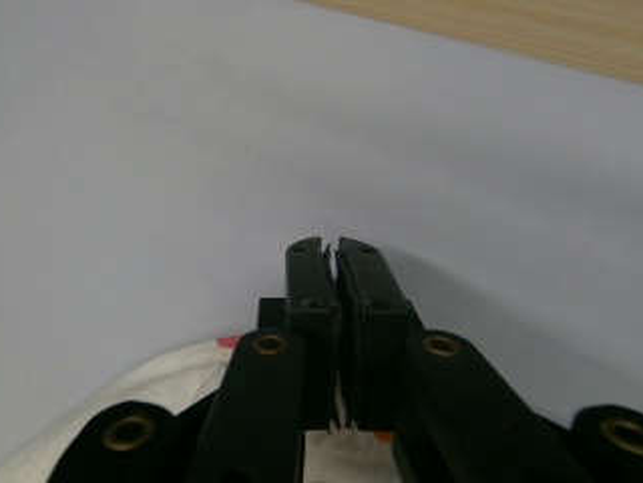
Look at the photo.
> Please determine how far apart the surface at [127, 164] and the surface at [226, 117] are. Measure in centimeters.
4.0
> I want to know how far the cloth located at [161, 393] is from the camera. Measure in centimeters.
9.4
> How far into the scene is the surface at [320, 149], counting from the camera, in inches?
5.8
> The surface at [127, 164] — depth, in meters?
0.155
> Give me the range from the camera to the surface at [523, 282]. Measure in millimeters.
120
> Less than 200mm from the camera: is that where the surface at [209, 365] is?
yes
